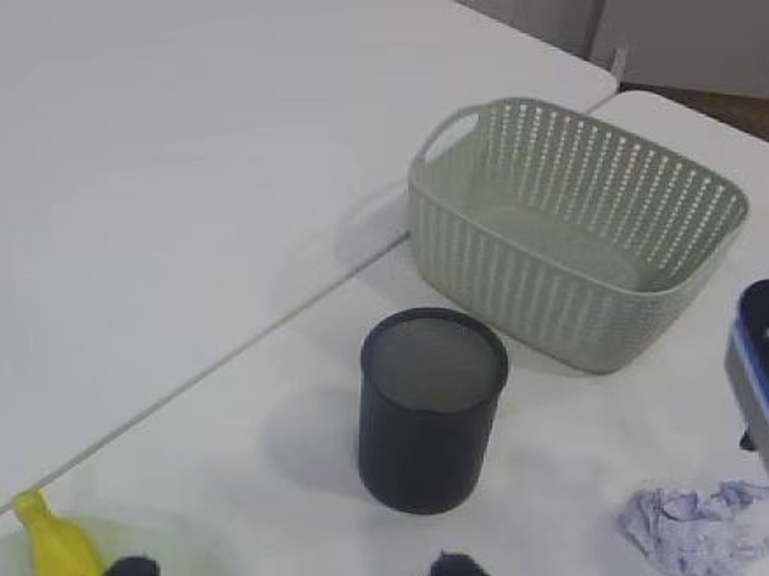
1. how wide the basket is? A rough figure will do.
about 0.21 m
